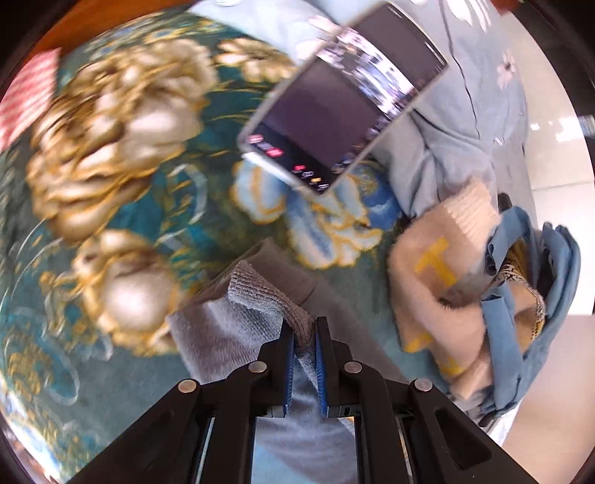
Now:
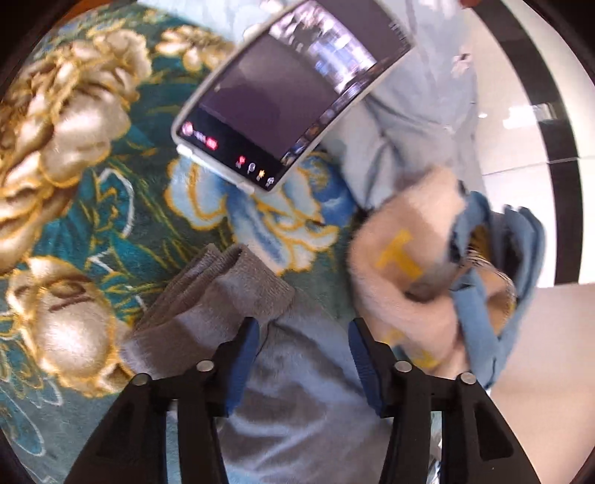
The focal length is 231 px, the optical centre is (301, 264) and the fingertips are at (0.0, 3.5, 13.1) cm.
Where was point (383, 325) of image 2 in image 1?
[415, 325]
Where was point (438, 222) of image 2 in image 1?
[474, 234]
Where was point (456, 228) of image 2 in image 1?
[492, 241]
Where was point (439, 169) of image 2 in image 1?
[477, 183]
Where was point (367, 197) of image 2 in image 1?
[411, 205]
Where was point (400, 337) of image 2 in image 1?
[429, 340]
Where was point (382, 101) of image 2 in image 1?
[425, 116]
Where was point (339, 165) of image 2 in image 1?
[387, 173]
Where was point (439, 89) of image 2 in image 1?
[477, 104]
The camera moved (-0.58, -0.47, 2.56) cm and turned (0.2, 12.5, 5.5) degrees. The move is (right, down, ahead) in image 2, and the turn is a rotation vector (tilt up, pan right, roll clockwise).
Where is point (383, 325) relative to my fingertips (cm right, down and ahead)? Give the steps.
Same point in image 1: (415, 325)
Lens distortion: too large to triangulate
Depth by eye ≈ 22.9 cm
Right of the camera ≈ 8.8 cm
Down from the camera ≈ 6.5 cm
From the fingertips = (right, down, depth) − fingertips = (8.8, 6.5, 22.9) − (0.0, 3.5, 13.1) = (8.8, 3.0, 9.8) cm
Between the fingers? no
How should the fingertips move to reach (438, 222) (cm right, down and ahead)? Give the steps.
Same point in image 1: (474, 234)
Lens distortion: too large to triangulate
Depth by eye ≈ 19.5 cm
Right of the camera ≈ 13.5 cm
Down from the camera ≈ -4.1 cm
From the fingertips = (right, down, depth) − fingertips = (13.5, -4.1, 19.5) − (0.0, 3.5, 13.1) = (13.5, -7.6, 6.4) cm
Between the fingers? no
